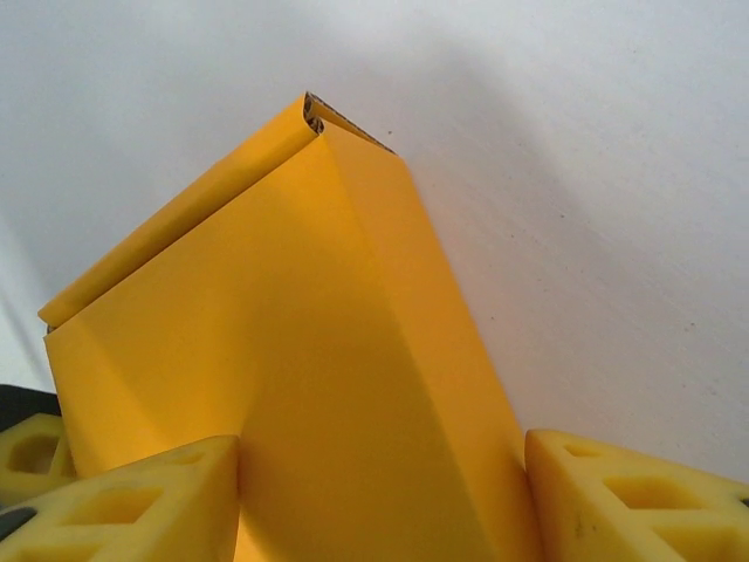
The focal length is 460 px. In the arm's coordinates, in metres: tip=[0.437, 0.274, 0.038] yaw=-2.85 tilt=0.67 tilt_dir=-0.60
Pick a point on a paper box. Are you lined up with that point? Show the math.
Paper box: pixel (293, 328)
Going straight down, the gripper lands at: (381, 454)
Gap right in the picture ≈ -0.010 m
Gap up in the picture ≈ 0.027 m
Picture right, in the arm's axes = (cos(yaw), sin(yaw)) = (cos(-2.85), sin(-2.85)) = (-0.958, -0.287)
Picture up, in the arm's axes = (-sin(yaw), cos(yaw)) = (0.287, -0.958)
Move = gap right × picture right + gap up × picture up = -0.010 × (-0.958, -0.287) + 0.027 × (0.287, -0.958) = (0.017, -0.023) m
Goal = tip + move = (0.437, 0.274) + (0.017, -0.023) = (0.454, 0.251) m
Distance to move = √(0.017² + (-0.023)²) = 0.029 m
Lined up (within 0.02 m)? 0.029 ≥ 0.02, so no
